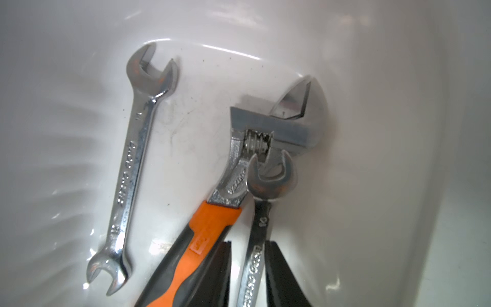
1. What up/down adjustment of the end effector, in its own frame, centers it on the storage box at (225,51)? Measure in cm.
9.3 centimeters up
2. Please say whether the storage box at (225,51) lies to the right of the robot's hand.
No
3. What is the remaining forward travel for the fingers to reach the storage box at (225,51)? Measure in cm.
About 5.7 centimeters
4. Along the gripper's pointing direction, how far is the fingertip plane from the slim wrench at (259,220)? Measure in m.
About 0.016 meters
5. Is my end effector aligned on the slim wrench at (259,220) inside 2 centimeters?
Yes
